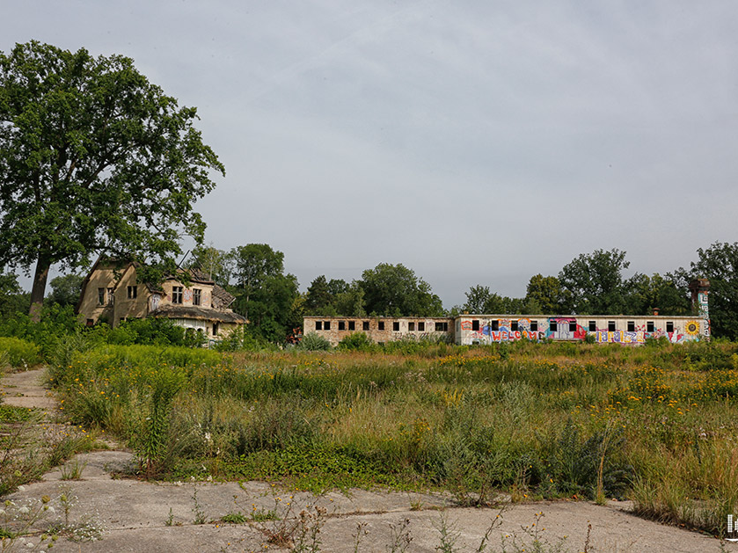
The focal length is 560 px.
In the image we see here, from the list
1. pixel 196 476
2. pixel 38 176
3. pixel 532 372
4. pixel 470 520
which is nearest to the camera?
pixel 470 520

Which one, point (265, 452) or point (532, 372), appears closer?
point (265, 452)

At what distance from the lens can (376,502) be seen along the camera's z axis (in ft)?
18.3

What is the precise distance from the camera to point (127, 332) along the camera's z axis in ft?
87.2

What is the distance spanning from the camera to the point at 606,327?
49193 millimetres

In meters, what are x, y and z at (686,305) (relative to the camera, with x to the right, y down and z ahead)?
(40.12, 3.68, 71.65)

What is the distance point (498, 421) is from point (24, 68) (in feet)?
110

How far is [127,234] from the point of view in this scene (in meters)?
30.5

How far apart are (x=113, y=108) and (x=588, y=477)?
34.7 metres

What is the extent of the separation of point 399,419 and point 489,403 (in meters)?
2.96

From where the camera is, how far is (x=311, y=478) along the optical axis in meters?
6.23

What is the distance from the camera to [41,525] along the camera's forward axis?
13.7ft

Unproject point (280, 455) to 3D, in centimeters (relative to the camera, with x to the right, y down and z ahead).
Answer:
(-114, 230, 709)

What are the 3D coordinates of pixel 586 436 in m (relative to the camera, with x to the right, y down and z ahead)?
(2.87, 2.12, 7.45)

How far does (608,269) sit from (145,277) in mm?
66823

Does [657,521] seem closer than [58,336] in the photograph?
Yes

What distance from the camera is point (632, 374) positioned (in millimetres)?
17560

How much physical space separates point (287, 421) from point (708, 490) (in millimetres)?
5088

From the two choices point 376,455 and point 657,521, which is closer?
point 657,521

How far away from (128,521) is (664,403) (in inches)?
417

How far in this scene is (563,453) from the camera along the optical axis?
6.69 metres

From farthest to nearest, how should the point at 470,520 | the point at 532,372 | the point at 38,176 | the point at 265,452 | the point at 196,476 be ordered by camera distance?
the point at 38,176
the point at 532,372
the point at 265,452
the point at 196,476
the point at 470,520

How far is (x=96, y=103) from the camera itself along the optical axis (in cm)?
3195
